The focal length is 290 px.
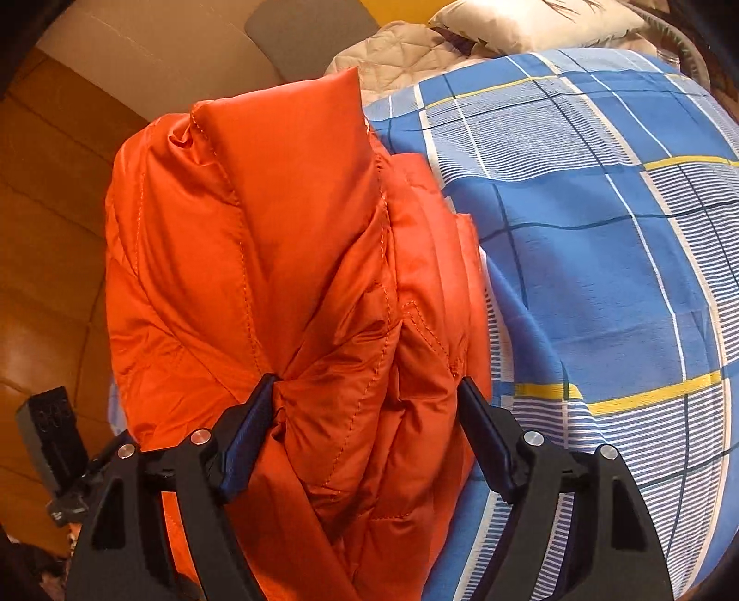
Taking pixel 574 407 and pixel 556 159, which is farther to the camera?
pixel 556 159

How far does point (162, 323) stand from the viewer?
11.2cm

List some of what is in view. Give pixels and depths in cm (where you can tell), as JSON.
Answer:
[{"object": "jacket", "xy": [259, 230], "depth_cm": 9.5}, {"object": "headboard", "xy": [309, 33]}, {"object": "pale quilt", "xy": [396, 50]}, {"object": "plaid sheet", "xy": [600, 230], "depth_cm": 13.6}]

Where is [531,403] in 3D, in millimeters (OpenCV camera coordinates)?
(84, 48, 125)

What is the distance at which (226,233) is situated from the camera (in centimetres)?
10.1

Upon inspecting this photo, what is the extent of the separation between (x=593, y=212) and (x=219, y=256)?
0.220 meters

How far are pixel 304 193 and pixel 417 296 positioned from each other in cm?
5.5

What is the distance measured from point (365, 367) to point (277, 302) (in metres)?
0.039

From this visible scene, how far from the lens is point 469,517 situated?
0.376ft

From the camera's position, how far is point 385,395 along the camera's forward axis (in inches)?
3.76

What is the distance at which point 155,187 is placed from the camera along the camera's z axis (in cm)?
9.7

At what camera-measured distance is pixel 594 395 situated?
4.33 inches

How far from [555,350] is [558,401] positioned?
0.030 meters

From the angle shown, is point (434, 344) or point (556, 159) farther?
point (556, 159)

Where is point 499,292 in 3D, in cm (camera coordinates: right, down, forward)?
(7.8, -1.0, 15.9)

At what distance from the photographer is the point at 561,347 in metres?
0.130

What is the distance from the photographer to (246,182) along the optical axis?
92mm

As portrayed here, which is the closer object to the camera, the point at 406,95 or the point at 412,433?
the point at 412,433
